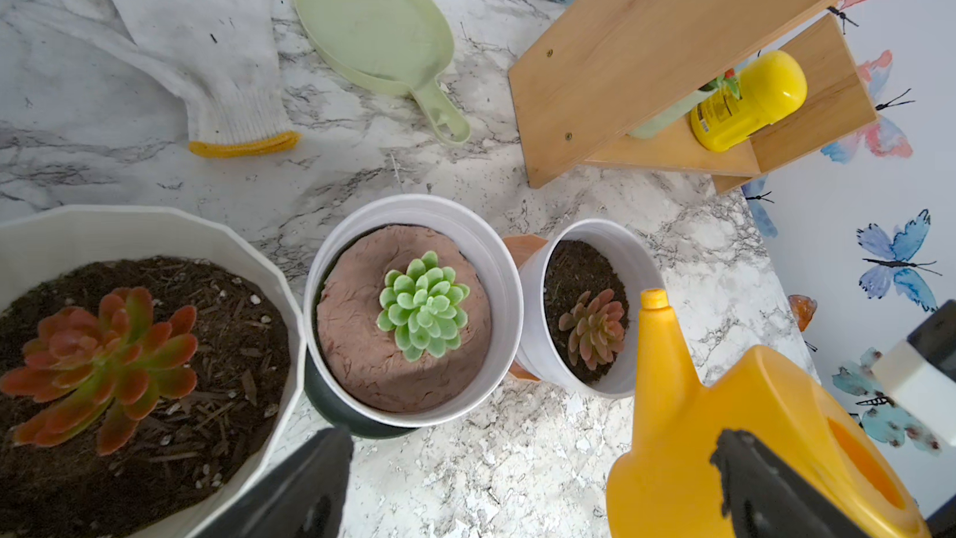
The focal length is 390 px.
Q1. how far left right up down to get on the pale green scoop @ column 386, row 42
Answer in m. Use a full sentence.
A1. Relative to where the gripper currently aims, the pale green scoop @ column 386, row 42 lies 0.152m to the left and 0.066m up.

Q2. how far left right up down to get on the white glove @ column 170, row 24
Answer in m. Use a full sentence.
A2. Relative to where the gripper currently aims, the white glove @ column 170, row 24 lies 0.284m to the left and 0.083m up.

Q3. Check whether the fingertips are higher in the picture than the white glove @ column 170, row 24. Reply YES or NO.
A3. NO.

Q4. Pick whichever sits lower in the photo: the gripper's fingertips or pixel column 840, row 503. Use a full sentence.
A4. In the photo, pixel column 840, row 503 appears lower than the gripper's fingertips.

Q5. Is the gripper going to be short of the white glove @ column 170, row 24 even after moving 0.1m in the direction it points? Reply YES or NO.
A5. YES

